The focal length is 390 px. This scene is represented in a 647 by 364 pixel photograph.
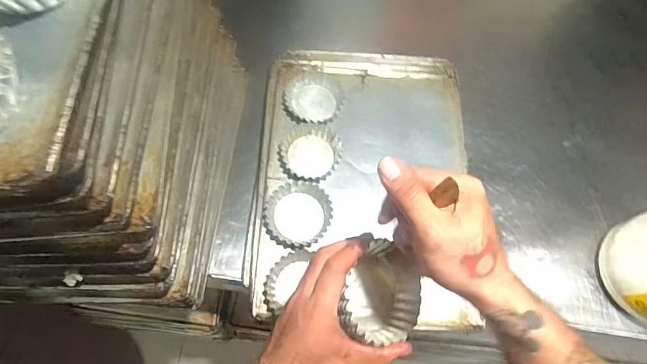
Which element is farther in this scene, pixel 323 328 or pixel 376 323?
pixel 376 323

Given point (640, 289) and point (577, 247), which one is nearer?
point (640, 289)

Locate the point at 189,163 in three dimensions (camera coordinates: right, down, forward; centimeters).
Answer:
(-17.6, -2.4, 50.8)

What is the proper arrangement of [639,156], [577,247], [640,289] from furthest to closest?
[639,156], [577,247], [640,289]

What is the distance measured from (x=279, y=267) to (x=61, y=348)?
44.96 inches

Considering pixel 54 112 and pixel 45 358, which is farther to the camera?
pixel 45 358

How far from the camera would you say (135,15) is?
1.285 ft

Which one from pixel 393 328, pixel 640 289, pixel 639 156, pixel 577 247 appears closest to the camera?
pixel 393 328

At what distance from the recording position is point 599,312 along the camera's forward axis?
0.59 m

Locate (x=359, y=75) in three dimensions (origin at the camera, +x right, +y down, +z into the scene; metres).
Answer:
(0.067, -0.197, 0.718)

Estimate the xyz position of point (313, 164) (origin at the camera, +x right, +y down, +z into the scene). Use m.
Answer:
(-0.017, -0.029, 0.646)

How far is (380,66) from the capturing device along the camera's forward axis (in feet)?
2.41

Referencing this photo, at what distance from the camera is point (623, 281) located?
1.810 feet

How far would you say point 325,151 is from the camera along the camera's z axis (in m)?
0.66

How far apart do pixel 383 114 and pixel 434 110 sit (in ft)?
0.30

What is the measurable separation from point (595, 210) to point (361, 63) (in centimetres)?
48.1

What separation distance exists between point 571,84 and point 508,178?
0.795ft

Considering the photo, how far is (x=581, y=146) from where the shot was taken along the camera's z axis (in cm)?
69.6

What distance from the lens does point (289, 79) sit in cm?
70.7

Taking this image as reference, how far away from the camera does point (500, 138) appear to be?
0.70 m

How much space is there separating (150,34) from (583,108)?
28.97 inches

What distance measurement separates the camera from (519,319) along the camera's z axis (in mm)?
282

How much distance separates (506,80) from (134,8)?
65.5 cm
